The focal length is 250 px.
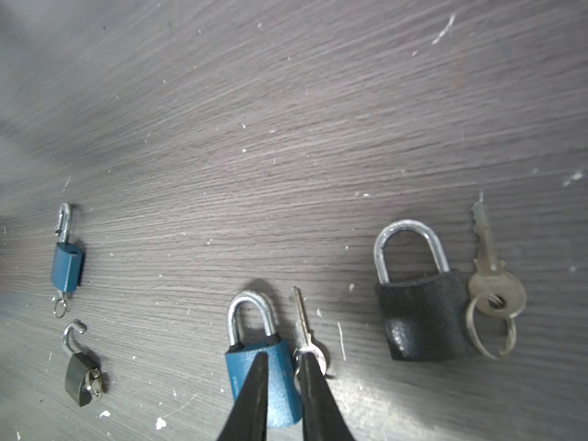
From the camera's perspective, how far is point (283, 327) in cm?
13.3

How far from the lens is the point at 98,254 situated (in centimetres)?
22.1

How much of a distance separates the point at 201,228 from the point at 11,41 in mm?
483

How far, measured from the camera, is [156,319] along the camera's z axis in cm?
18.0

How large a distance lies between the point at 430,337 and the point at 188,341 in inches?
5.74

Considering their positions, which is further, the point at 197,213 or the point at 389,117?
the point at 197,213

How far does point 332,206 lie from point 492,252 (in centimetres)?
6.6

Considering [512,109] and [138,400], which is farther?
[138,400]

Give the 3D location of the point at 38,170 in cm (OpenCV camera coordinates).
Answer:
(-31.2, -5.8, 29.1)

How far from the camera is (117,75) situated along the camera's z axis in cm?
22.1

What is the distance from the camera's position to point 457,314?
3.53 inches

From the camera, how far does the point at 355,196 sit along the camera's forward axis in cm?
12.1

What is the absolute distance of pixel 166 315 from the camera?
17.6 cm

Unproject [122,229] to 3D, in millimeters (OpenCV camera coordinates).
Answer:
(-147, 8, 206)

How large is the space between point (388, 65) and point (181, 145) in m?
0.141

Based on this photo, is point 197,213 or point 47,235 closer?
point 197,213

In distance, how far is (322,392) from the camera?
0.230 ft

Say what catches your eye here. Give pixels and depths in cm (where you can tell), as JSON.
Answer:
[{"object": "key", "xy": [303, 324], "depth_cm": 12.8}, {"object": "dark bench", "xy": [293, 114], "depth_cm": 13.8}, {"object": "blue padlock", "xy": [239, 370]}]
